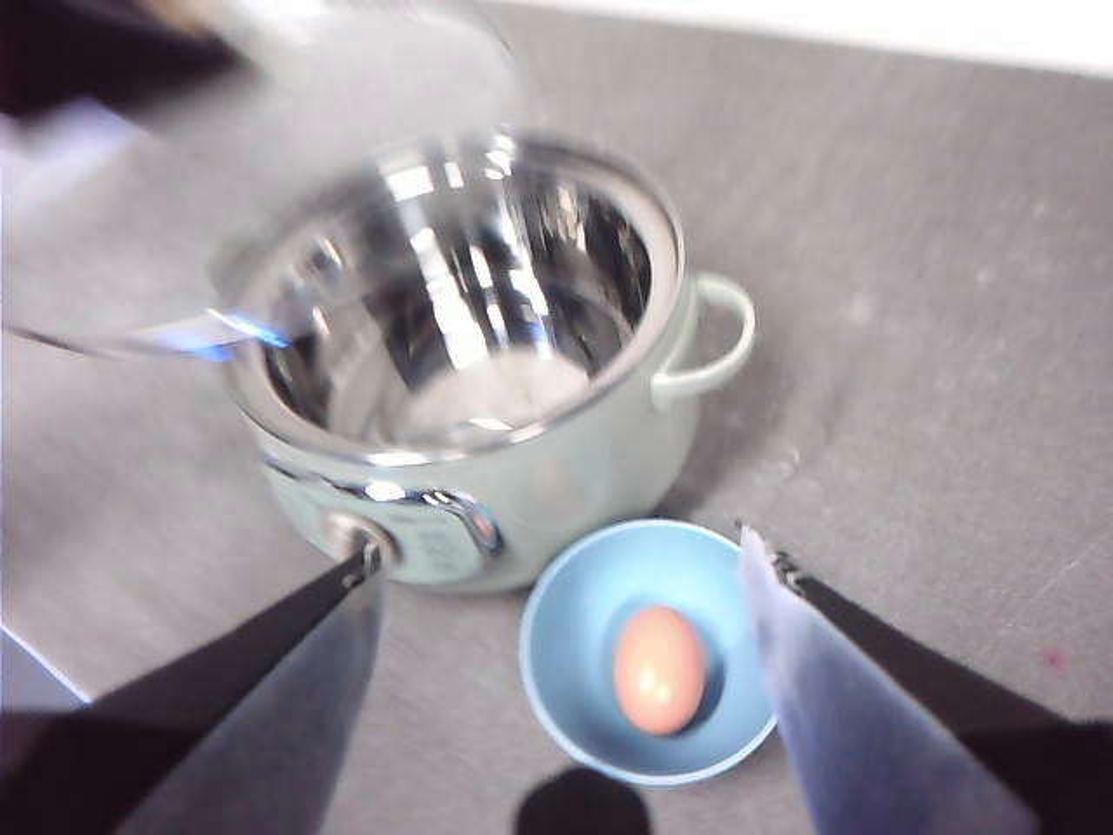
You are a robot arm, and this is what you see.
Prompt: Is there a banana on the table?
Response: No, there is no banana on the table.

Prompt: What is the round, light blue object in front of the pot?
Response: A bowl

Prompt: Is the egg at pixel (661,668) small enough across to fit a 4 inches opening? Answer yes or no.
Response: Yes

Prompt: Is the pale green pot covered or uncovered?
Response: Uncovered

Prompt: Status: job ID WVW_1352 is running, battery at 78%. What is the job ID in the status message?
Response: WVW_1352

